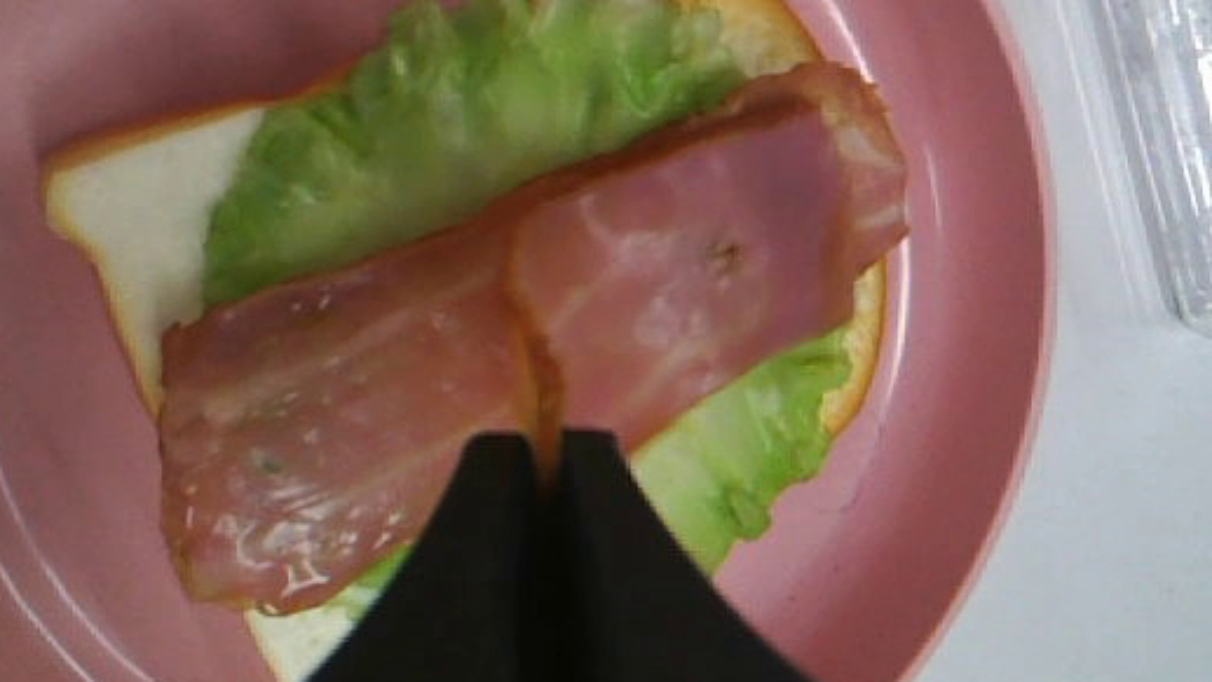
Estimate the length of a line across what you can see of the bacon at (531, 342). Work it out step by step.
Physical size ≈ 13.3 cm
Edge pixels: (165, 499), (900, 186)
Size in pixels = √((900 - 165)² + (499 - 186)²) = 799 px
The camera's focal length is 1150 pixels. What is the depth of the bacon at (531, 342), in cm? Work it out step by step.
Depth = focal length × physical size / size in pixels = 1150 × 13.3 / 799 = 19.1 cm
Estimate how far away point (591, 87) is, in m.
0.19
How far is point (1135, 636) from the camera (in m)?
0.29
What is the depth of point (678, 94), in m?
0.19
